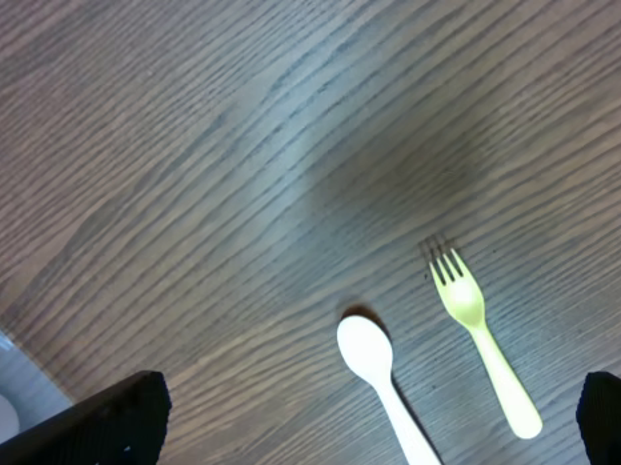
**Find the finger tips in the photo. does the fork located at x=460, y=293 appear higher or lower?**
higher

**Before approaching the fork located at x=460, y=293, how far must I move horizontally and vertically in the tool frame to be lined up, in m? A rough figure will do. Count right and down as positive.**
0.06, 0.08

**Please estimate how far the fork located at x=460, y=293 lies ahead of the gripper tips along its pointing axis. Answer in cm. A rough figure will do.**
17

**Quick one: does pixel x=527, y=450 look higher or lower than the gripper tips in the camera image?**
lower

